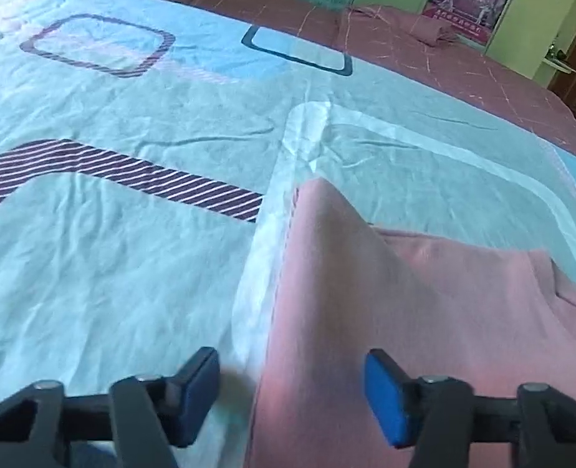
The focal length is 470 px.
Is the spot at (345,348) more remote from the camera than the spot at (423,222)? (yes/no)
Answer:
no
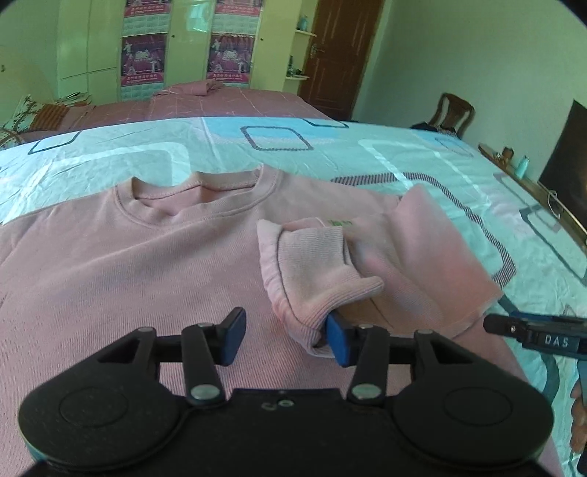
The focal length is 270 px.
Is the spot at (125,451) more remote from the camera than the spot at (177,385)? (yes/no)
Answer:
no
